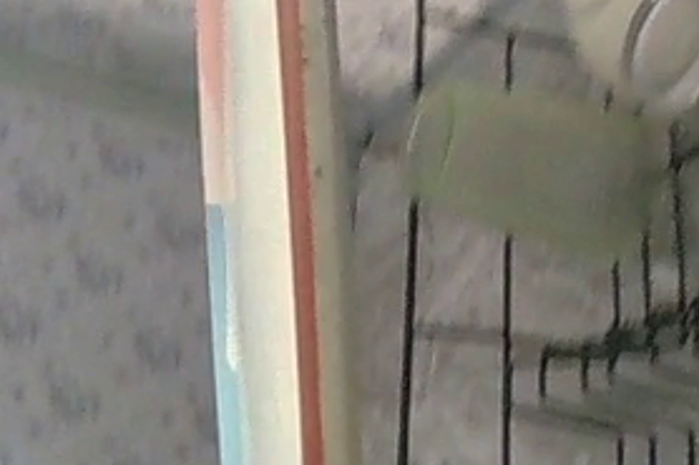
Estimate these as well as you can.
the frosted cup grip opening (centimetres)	7.7
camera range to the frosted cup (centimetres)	47.1
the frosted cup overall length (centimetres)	12.7
